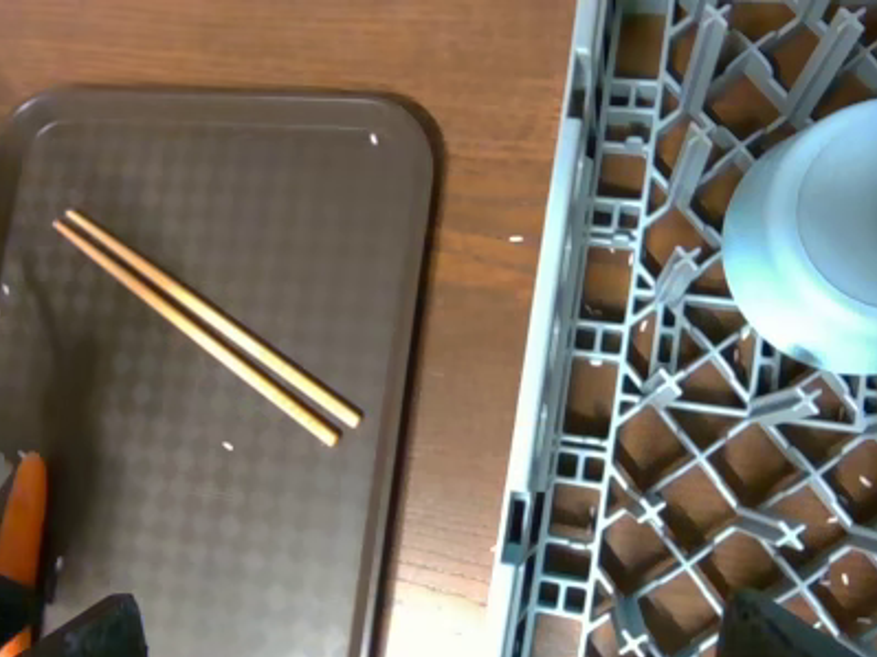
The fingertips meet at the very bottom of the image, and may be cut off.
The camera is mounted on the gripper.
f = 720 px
Distance from the claw tips to the carrot at (18, 510) is estimated at 0.414 m.
